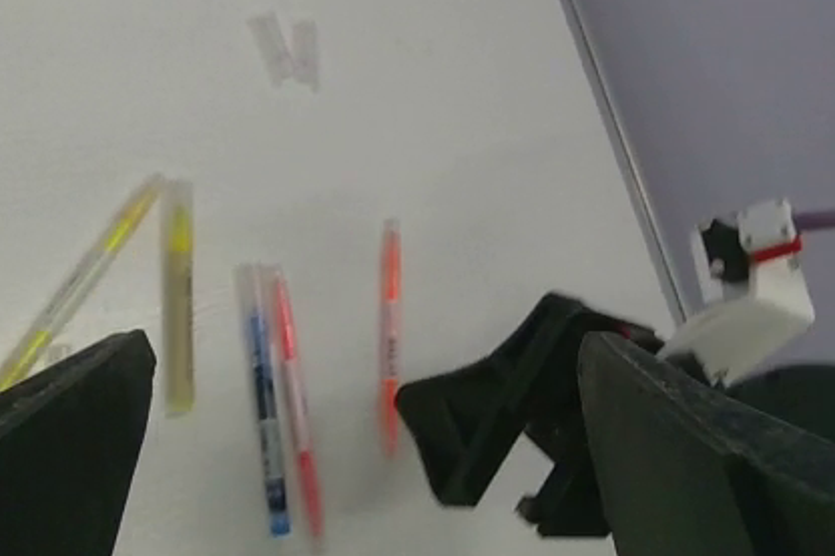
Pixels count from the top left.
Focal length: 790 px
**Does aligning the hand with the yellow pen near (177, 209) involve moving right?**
Nope.

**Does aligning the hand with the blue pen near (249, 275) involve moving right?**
Nope.

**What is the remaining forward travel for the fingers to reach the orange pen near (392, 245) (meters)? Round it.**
Around 0.23 m.

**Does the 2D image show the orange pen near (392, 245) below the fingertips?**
Nope.

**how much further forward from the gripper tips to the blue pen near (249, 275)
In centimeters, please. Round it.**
Around 18 cm.

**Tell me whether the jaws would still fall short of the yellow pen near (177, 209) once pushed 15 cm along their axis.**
Yep.

